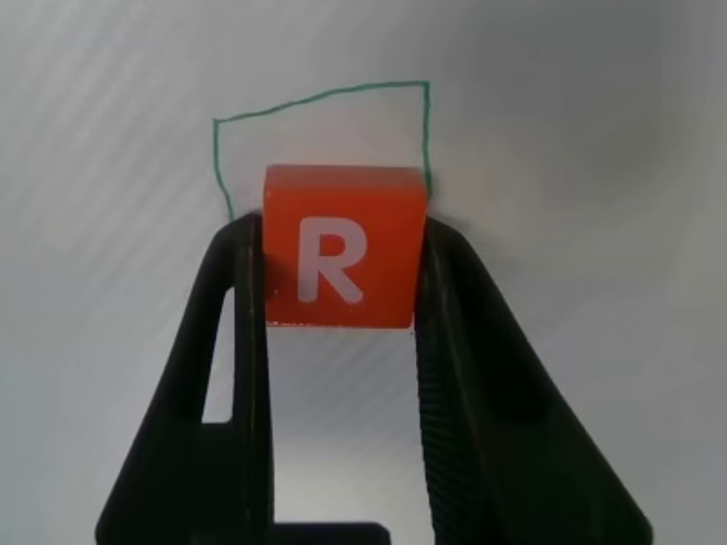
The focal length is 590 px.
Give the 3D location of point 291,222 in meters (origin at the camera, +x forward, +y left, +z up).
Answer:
(0.107, 0.013, 0.009)

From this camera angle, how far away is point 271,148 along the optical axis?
114mm

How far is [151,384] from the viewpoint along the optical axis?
0.136 metres

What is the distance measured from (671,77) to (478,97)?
0.119 ft

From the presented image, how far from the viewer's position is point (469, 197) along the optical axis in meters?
0.124

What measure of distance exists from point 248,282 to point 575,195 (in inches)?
2.78

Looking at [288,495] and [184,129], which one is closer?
[184,129]

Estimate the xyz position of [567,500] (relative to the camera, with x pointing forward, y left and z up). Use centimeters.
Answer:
(7.2, -2.3, -2.6)

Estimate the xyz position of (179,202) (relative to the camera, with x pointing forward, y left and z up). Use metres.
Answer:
(0.117, 0.038, 0.014)

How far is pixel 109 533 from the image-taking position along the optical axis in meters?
0.064

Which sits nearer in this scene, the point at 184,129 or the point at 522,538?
the point at 522,538

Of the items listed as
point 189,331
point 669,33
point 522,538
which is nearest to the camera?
point 522,538

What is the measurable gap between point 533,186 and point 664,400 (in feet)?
0.225

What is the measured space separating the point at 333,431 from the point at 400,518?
1.42 inches

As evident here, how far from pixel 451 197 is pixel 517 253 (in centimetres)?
2.0

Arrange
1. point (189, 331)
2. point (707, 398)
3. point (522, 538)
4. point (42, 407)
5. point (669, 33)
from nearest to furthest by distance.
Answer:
1. point (522, 538)
2. point (189, 331)
3. point (669, 33)
4. point (42, 407)
5. point (707, 398)

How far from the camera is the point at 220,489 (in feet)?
0.230

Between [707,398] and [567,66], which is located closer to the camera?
[567,66]

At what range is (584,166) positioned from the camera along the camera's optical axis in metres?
0.124

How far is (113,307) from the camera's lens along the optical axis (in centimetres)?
12.6

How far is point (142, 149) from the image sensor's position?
0.365ft

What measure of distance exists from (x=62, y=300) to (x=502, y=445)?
0.319 feet

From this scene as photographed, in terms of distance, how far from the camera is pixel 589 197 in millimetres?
128
